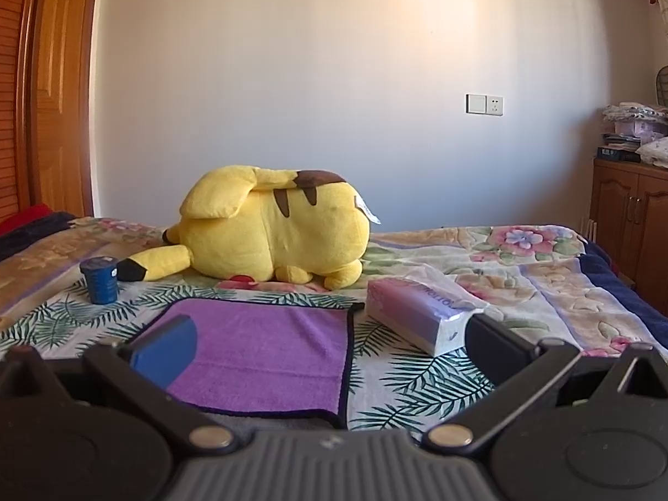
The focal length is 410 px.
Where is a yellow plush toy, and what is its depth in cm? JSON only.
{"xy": [262, 225], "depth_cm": 77.6}
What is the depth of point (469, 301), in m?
0.501
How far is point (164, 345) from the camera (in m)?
0.100
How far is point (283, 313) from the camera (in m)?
0.593
